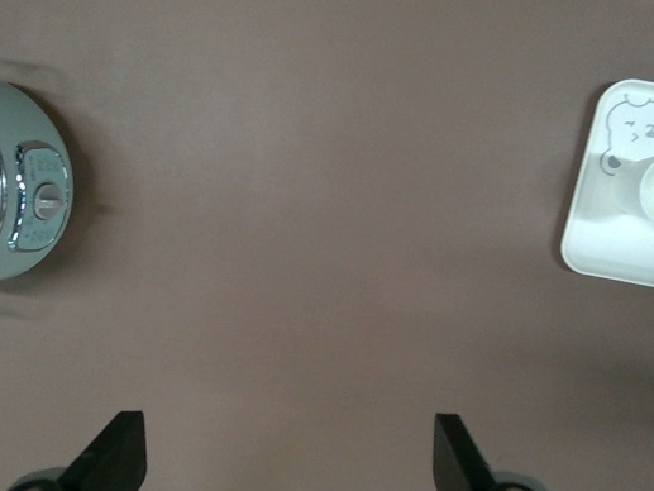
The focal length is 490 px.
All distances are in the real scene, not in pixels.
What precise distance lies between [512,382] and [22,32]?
739 mm

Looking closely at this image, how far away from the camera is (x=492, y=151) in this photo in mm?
572

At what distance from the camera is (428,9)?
21.91 inches

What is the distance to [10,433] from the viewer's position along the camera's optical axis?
0.66 m

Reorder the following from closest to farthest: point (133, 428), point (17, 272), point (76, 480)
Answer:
point (76, 480), point (133, 428), point (17, 272)

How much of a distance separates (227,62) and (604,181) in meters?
0.46

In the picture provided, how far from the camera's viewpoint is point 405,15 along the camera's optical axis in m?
0.56

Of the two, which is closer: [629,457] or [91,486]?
[91,486]

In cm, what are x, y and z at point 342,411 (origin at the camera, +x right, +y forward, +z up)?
(1.9, 62.5, -21.4)

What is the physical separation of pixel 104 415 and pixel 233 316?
0.759 feet

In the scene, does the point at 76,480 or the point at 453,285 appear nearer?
the point at 76,480

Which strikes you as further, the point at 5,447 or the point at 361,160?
the point at 5,447

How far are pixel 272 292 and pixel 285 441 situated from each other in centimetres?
19.9

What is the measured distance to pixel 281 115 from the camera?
58.3 centimetres

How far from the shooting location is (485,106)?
56.6 cm

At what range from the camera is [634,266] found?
22.51 inches

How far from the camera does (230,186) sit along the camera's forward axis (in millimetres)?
598

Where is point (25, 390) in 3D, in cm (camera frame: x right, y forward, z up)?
(-41.0, 65.4, -19.7)

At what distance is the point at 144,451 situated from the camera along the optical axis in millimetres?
155

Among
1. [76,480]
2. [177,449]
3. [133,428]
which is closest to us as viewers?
[76,480]

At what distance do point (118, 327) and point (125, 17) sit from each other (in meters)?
0.38

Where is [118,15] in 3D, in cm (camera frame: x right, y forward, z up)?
(-24.8, 58.1, 27.3)

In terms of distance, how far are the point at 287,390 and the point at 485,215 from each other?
12.90 inches
